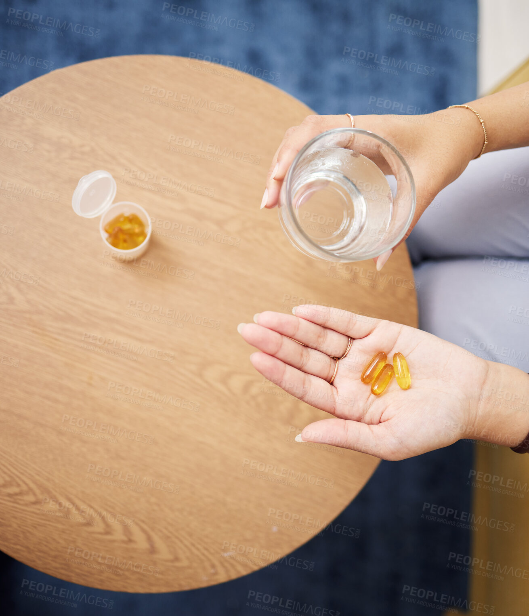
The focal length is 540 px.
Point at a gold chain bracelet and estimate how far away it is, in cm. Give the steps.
Position in the image: (480, 120)
Edges: (464, 105), (486, 146)
Size in pixels = sqrt((486 - 464)^2 + (146 - 105)^2) = 47 px
True size ≈ 3.4 cm
Depth = focal length * true size / size in pixels = 540 * 3.4 / 47 = 39.1 cm
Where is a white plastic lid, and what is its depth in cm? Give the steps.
Position in the image: (93, 194)
Edges: (78, 213), (110, 173)
Size in pixels = sqrt((110 - 78)^2 + (213 - 173)^2) = 51 px
True size ≈ 3.6 cm
Depth = focal length * true size / size in pixels = 540 * 3.6 / 51 = 38.1 cm
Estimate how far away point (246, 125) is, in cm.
40.2
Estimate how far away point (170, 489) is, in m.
0.372
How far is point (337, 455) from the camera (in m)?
0.383
